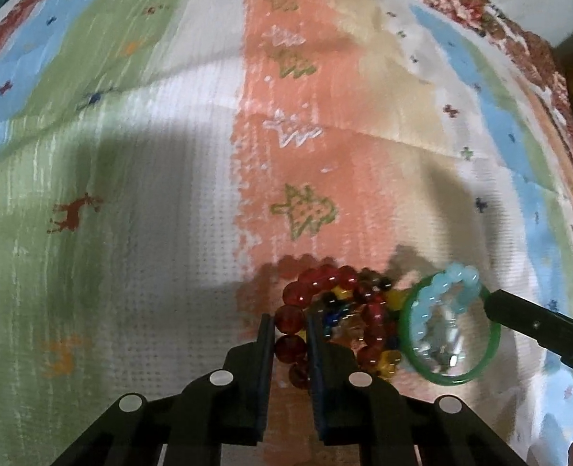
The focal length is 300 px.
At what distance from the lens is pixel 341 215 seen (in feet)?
0.61

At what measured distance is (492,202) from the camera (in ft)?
0.81

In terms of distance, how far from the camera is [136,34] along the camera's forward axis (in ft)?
0.65

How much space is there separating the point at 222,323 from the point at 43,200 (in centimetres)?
13.4

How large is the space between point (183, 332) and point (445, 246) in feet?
0.64

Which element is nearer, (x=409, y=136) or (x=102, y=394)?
(x=102, y=394)

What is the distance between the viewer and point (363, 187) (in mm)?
200

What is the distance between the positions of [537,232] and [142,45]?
472 millimetres

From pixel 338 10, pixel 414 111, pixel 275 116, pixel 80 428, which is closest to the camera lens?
pixel 80 428

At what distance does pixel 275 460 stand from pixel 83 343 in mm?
118

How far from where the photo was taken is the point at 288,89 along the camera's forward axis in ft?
0.69

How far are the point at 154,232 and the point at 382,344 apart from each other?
0.468ft

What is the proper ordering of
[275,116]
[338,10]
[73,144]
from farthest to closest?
[338,10] > [275,116] > [73,144]

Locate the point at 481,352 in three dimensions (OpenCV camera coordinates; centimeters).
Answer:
(15.7, 9.3, 18.3)

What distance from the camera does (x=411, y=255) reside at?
19.3 centimetres

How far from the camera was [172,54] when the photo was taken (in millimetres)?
195

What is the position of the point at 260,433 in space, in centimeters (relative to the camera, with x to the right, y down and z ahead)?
(-0.7, 5.0, 6.2)

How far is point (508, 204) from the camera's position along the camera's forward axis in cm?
25.5

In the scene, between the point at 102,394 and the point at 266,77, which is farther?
the point at 266,77

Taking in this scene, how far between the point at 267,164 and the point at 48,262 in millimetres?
147

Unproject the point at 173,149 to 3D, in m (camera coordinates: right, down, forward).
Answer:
(-0.070, -0.053, 0.169)

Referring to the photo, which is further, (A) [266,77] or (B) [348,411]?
(A) [266,77]

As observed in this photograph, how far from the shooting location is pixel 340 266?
173 mm
